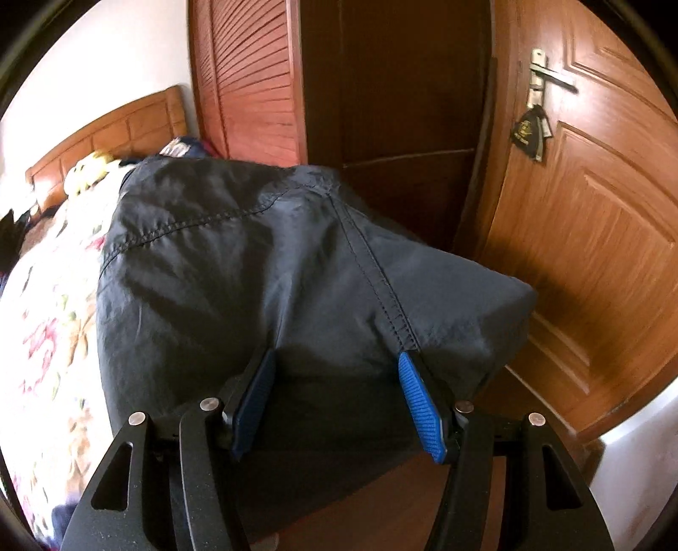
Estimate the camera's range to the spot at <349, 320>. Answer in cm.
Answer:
about 12.6 cm
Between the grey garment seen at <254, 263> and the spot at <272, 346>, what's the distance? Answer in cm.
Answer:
about 5.5 cm
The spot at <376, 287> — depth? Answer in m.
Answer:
about 0.138 m
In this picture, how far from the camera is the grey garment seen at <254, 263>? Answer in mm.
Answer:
about 151 mm
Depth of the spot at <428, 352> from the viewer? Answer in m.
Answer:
about 0.116 m
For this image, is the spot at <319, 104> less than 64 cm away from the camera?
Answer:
yes
